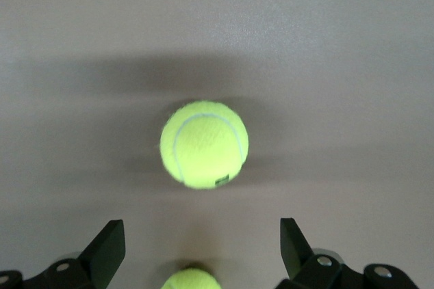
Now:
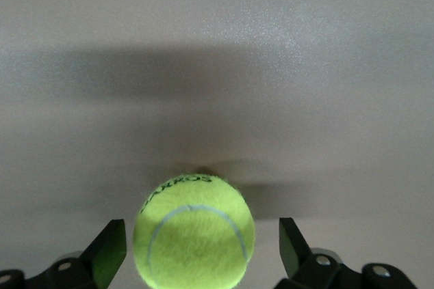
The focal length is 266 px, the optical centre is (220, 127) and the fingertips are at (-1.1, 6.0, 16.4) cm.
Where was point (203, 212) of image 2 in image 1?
[212, 117]
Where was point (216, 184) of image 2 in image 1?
[221, 104]
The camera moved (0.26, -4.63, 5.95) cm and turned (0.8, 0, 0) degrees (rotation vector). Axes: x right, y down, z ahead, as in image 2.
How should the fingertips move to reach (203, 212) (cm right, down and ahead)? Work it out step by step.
Same point in image 1: (212, 117)
Lens distortion: small
With the camera's turn undone = (212, 117) rotated by (-0.8, 0, 0) degrees = (212, 121)
Parallax in y = 121 - 212 = -91 px
Pixels from centre = 121 - 127 = -6 px
Depth = (focal length × move down - pixels from centre × move ahead) / parallax = (266 × (-4.63) - (-6) × 5.95) / (-91) = (-1231.58 - (-35.7)) / (-91) = -1195.88 / (-91) = 13.1 cm
Right of the camera = (x - centre x) × depth / focal length = (203 - 220) × 13.1 / 266 = -0.8 cm
Down from the camera = (y - centre y) × depth / focal length = (212 - 127) × 13.1 / 266 = 4.2 cm
Offset = (right, down, depth) - fingertips = (-0.8, 4.2, 13.1) - (-1.1, 6.0, 16.4) = (0.3, -1.8, -3.3) cm
Is that point where the fingertips would close? no
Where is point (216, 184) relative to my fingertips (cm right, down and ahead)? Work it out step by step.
Same point in image 1: (221, 104)
Lens distortion: small
With the camera's turn undone = (221, 104) rotated by (-0.8, 0, 0) degrees = (221, 108)
Parallax in y = 108 - 184 = -76 px
Pixels from centre = 108 - 127 = -19 px
Depth = (focal length × move down - pixels from centre × move ahead) / parallax = (266 × (-4.63) - (-19) × 5.95) / (-76) = (-1231.58 - (-113.05)) / (-76) = -1118.53 / (-76) = 14.7 cm
Right of the camera = (x - centre x) × depth / focal length = (216 - 220) × 14.7 / 266 = -0.2 cm
Down from the camera = (y - centre y) × depth / focal length = (184 - 127) × 14.7 / 266 = 3.1 cm
Offset = (right, down, depth) - fingertips = (-0.2, 3.1, 14.7) - (-1.1, 6.0, 16.4) = (0.9, -2.9, -1.7) cm
Is that point where the fingertips would close? no
